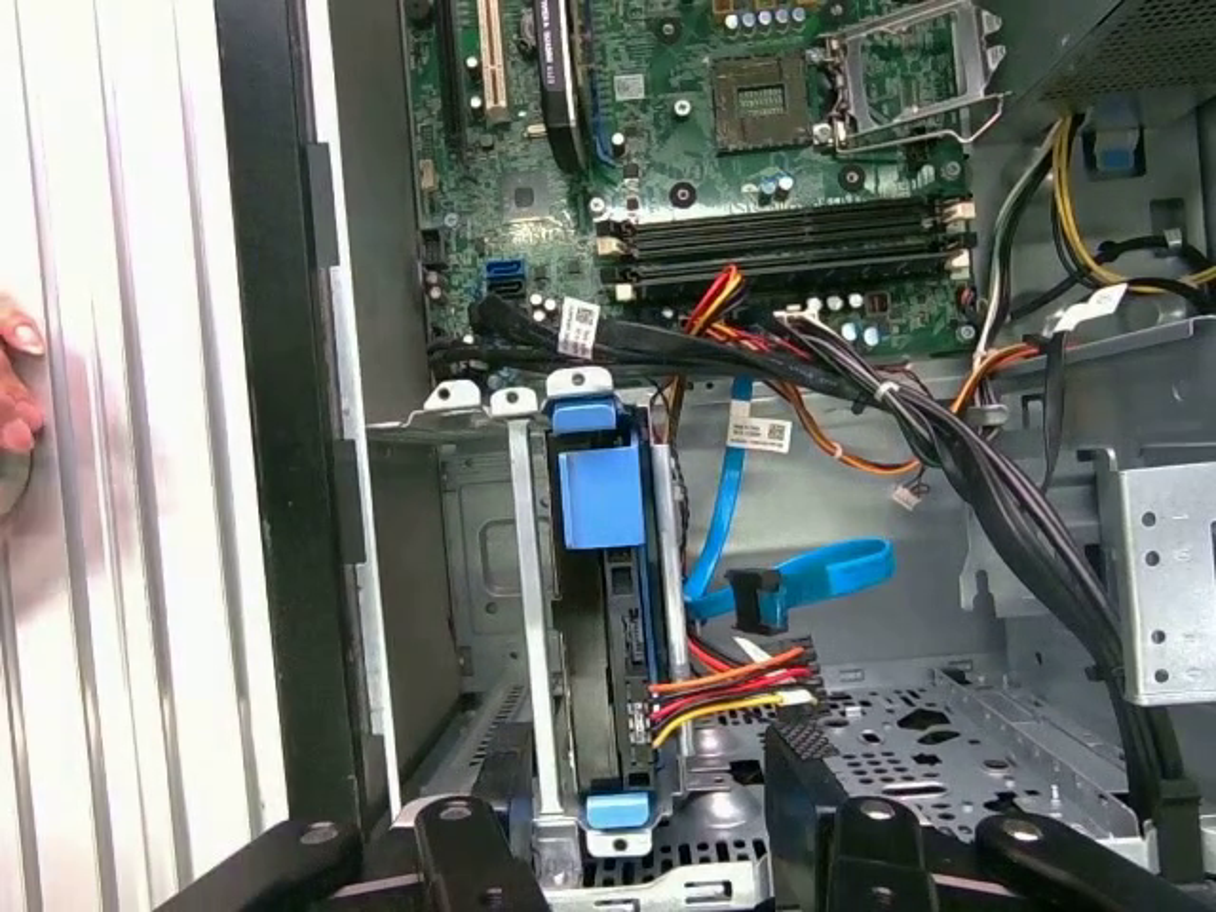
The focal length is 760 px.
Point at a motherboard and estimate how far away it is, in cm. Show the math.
Position in the image: (614, 151)
Edge pixels: (417, 178), (968, 178)
Span in pixels = 968 - 417 = 551 px
Real span ≈ 24.4 cm
Distance from the camera = focal length * real span / span in pixels = 760 * 24.4 / 551 = 33.7 cm
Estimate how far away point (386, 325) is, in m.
0.272
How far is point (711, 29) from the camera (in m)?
0.334
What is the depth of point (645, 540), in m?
0.204
